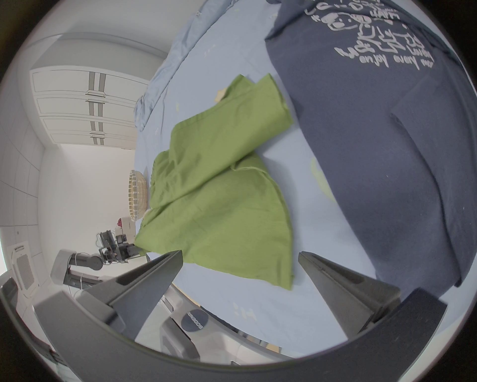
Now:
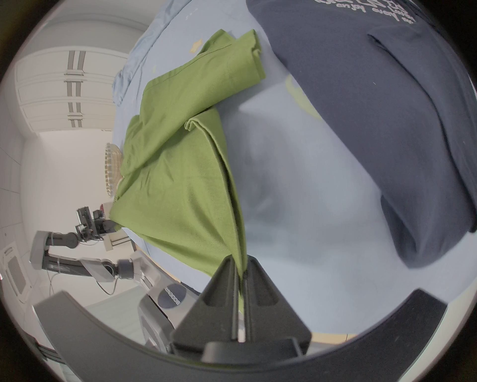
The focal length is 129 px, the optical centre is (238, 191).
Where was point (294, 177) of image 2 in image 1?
[311, 248]
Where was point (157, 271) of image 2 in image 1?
[180, 296]
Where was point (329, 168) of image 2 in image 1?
[339, 245]
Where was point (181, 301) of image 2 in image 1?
[203, 325]
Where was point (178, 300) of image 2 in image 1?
[201, 325]
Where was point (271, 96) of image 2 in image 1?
[297, 177]
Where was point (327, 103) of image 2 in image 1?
[345, 195]
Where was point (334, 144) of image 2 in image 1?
[346, 227]
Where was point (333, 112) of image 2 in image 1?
[348, 203]
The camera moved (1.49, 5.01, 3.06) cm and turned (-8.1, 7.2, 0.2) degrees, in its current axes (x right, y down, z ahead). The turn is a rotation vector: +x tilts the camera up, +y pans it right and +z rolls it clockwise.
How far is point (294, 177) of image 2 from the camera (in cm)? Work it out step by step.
Match in image 1: (311, 248)
Lens distortion: too large to triangulate
Estimated depth ≈ 9.4 cm
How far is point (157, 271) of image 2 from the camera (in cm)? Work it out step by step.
Match in image 1: (180, 296)
Lens distortion: too large to triangulate
Estimated depth ≈ 31.7 cm
